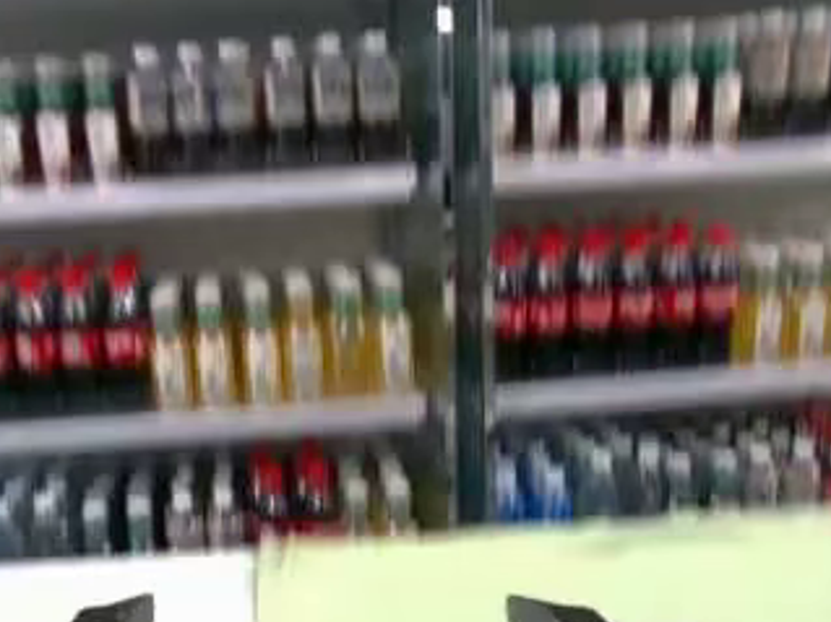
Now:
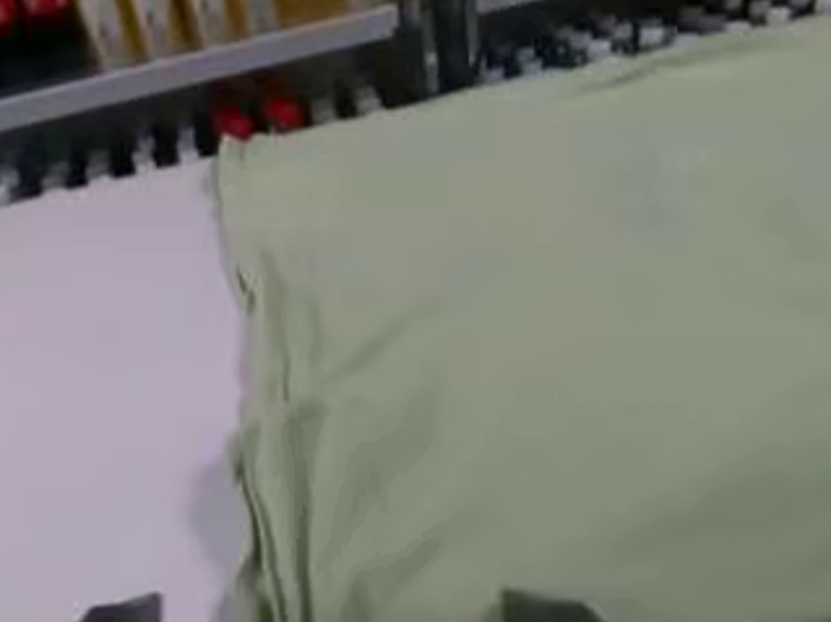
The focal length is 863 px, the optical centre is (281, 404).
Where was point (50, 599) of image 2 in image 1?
out of view
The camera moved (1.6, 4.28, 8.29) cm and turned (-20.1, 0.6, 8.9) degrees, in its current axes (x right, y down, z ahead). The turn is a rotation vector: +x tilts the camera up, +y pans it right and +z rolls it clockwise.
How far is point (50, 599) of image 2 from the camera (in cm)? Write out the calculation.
Same point in image 1: out of view, so can't triangulate
Estimated depth ≈ 28.6 cm
